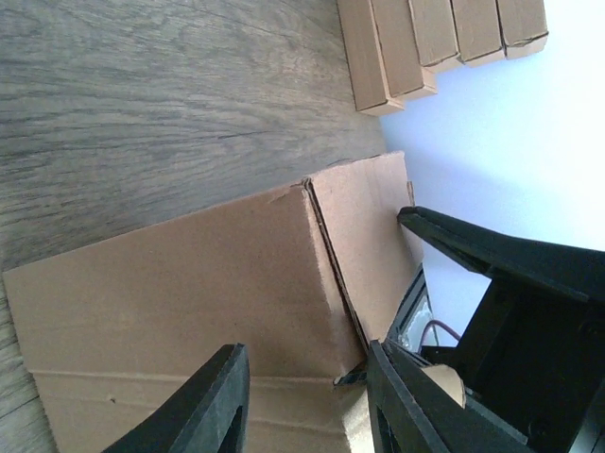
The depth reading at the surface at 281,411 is 0.104 meters.
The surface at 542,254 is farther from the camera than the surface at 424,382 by 0.055 meters.
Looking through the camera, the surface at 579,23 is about 0.535 meters away.
